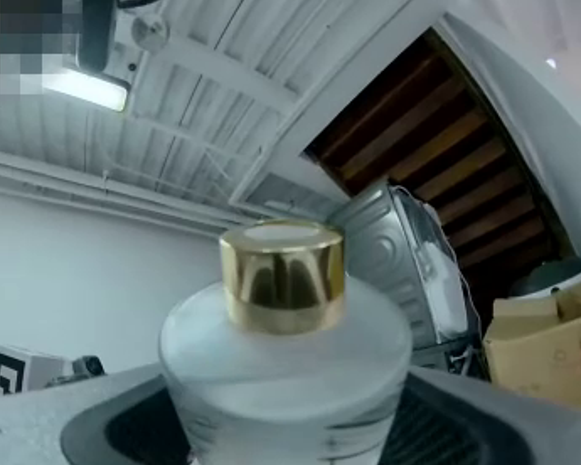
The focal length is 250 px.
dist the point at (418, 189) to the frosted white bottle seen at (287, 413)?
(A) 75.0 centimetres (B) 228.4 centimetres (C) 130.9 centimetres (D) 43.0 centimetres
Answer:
(B) 228.4 centimetres
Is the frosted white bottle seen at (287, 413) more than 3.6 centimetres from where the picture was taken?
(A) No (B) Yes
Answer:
(B) Yes
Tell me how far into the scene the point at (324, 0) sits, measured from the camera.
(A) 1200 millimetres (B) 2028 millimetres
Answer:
(A) 1200 millimetres
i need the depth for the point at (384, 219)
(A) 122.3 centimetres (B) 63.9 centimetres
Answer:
(A) 122.3 centimetres
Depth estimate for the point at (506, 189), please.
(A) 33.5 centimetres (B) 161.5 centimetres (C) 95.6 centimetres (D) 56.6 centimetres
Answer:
(B) 161.5 centimetres
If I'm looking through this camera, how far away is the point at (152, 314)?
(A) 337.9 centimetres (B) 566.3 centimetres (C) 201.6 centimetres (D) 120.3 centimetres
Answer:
(C) 201.6 centimetres
